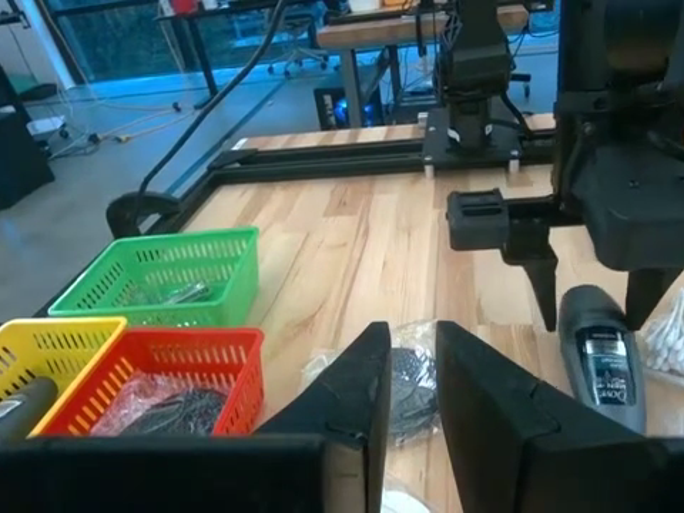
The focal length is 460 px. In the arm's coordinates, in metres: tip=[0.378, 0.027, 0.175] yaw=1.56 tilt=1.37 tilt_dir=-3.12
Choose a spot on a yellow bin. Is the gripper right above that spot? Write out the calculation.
Yellow bin: pixel (36, 348)
Where the gripper would land: below the picture
Error right in the picture: about -0.307 m
Error up in the picture: about 0.192 m
Picture right, in the arm's axes = (cos(yaw), sin(yaw)) = (cos(1.56), sin(1.56)) = (0.011, 1.000)
Picture up, in the arm's axes = (-sin(yaw), cos(yaw)) = (-1.000, 0.011)
Move = error right * picture right + error up * picture up = -0.307 * (0.011, 1.000) + 0.192 * (-1.000, 0.011) = (-0.195, -0.305) m
Target = tip + move = (0.378, 0.027) + (-0.195, -0.305) = (0.183, -0.278) m
Length of the move = sqrt((-0.195)^2 + (-0.305)^2) = 0.362 m
Lined up (within 0.02 m)? 0.362 >= 0.02, so no
